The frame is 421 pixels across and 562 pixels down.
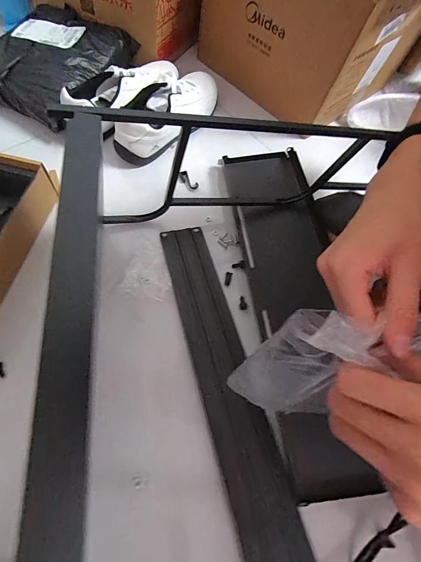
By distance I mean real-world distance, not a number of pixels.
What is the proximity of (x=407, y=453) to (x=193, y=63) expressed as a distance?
0.72 meters

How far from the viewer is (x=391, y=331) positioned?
0.24 metres

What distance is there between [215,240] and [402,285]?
294 millimetres

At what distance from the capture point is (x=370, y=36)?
0.41 metres

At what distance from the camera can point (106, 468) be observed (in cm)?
37.7

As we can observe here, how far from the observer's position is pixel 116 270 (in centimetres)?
44.0

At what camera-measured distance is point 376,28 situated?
404 mm

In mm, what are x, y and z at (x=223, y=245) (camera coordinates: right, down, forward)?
(18, -72, 487)

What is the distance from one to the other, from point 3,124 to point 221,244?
478 mm

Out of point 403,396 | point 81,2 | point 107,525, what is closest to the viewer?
point 403,396

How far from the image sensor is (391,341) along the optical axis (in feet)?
0.78

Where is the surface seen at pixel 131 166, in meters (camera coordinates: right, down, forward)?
(-0.146, -0.221, 0.514)

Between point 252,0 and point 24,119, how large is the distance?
48.4 centimetres

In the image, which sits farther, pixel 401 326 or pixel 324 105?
pixel 324 105

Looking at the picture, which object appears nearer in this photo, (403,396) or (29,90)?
(403,396)

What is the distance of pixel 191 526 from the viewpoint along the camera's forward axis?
0.40 meters

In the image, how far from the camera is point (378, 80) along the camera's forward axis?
0.61m

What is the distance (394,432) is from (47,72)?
0.67 meters

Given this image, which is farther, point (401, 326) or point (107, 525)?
point (107, 525)

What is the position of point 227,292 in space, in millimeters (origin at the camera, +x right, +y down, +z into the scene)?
(22, 1, 469)

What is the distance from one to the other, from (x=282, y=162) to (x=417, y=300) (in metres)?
0.38

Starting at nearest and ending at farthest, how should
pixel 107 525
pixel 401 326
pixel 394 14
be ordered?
pixel 401 326, pixel 107 525, pixel 394 14

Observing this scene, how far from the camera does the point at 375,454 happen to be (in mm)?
229
